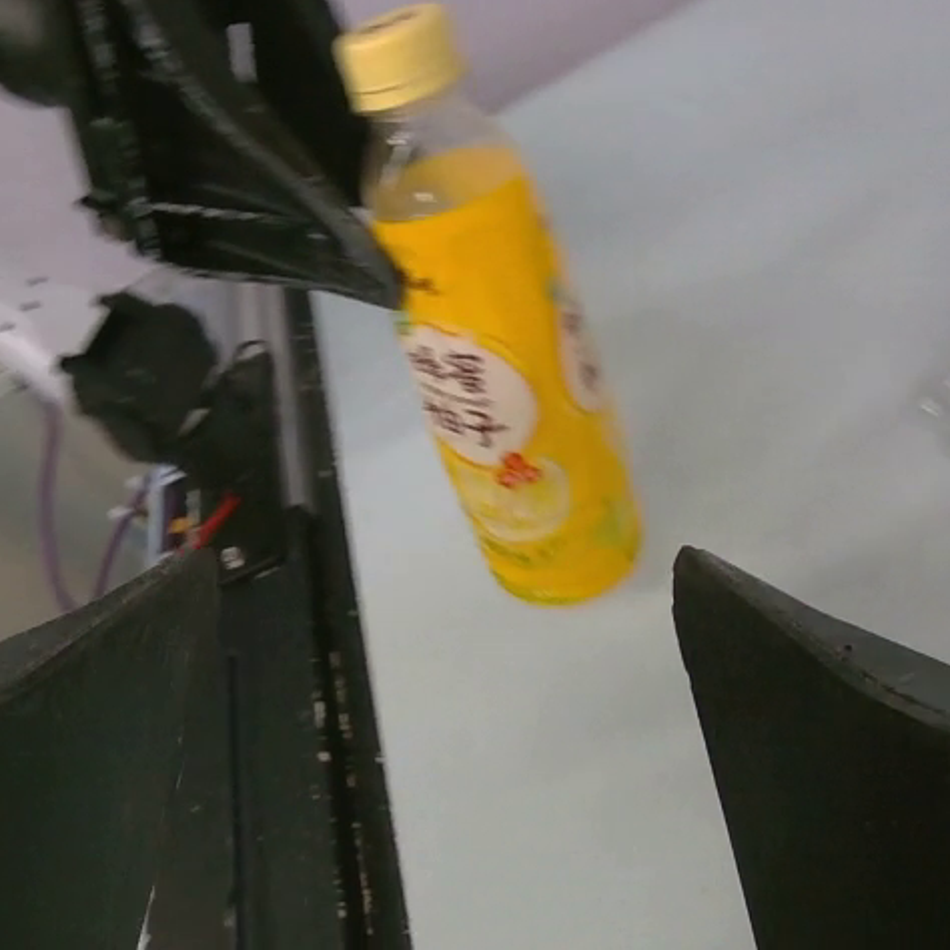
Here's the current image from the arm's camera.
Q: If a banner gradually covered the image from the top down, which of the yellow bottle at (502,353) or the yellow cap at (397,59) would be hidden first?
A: The yellow cap
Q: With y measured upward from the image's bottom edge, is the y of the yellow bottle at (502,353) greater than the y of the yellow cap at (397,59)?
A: No
